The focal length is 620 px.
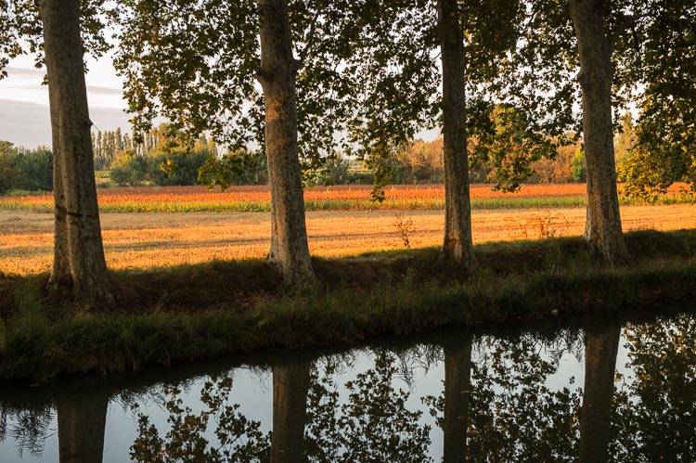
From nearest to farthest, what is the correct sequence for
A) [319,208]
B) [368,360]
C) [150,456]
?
[150,456]
[368,360]
[319,208]

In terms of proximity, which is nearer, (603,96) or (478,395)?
(478,395)

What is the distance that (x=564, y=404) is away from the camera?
8.06m

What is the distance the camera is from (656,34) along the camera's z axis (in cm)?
1752

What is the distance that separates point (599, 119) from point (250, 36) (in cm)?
947

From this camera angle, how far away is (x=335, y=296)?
40.9ft

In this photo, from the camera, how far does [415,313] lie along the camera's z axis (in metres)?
12.2

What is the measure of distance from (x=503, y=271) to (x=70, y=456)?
37.8 ft

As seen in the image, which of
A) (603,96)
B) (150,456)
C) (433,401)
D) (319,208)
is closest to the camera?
(150,456)

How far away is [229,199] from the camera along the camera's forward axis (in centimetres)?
5122

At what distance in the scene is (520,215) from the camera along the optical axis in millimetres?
39156

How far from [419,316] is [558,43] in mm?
11275

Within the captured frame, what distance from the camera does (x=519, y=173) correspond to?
792 inches

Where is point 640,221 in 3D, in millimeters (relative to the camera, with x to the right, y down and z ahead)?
(15252, -532, 32281)

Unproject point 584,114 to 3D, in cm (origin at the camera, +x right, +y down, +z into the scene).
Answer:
(626, -310, 1644)

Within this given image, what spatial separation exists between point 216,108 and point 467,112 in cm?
618

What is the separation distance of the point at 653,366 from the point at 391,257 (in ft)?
24.7

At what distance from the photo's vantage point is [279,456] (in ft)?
21.8

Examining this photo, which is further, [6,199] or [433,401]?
[6,199]

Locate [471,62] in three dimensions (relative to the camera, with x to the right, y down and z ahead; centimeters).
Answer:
(332, -453, 1662)

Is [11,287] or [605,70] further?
[605,70]

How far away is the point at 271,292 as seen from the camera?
12875 mm

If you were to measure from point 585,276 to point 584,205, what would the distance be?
40.0 metres
